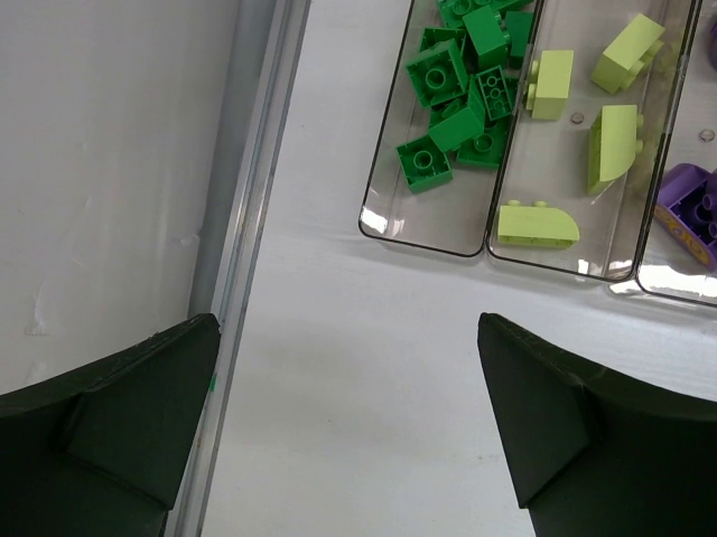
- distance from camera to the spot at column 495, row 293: 30.5cm
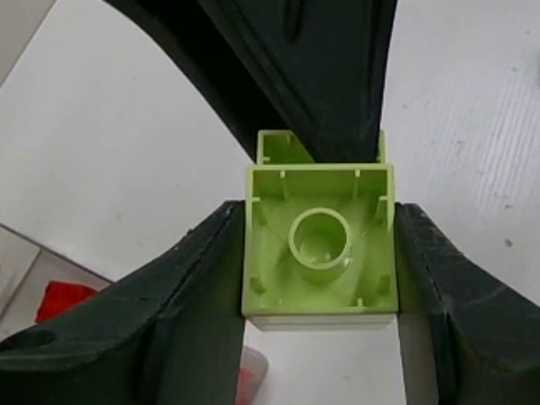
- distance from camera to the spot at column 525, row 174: 41.4cm
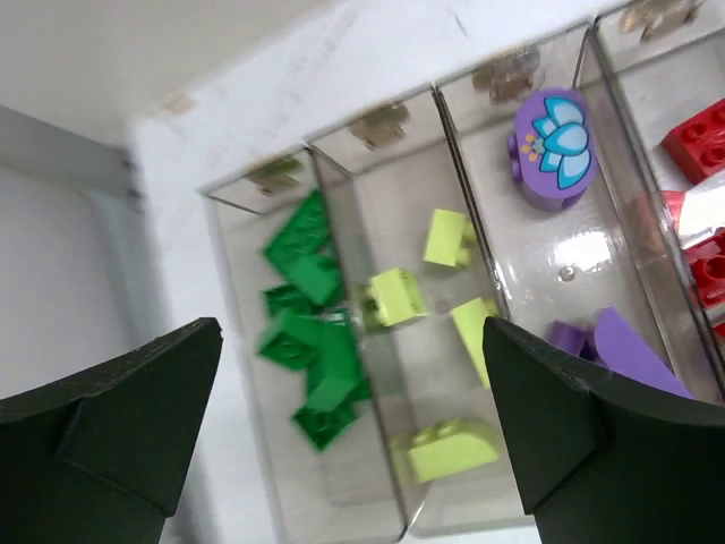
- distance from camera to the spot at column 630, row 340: 20.2cm
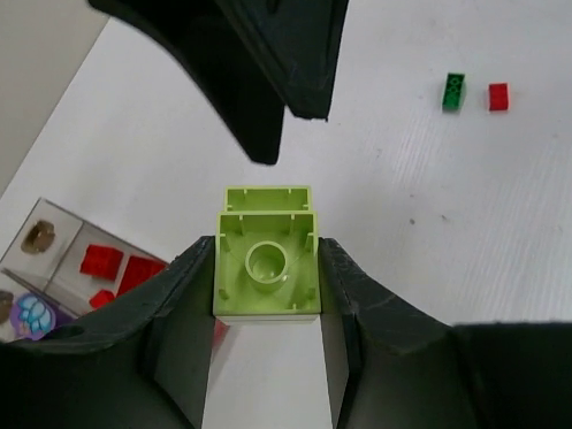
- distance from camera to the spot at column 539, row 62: 41.3cm
